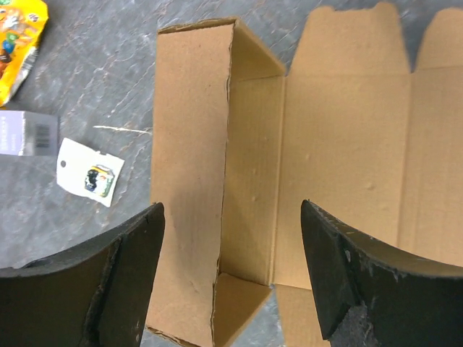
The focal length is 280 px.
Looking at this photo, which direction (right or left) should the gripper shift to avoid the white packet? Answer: Right
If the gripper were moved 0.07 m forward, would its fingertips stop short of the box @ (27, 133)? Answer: Yes
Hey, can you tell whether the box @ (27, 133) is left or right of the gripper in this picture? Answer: Left
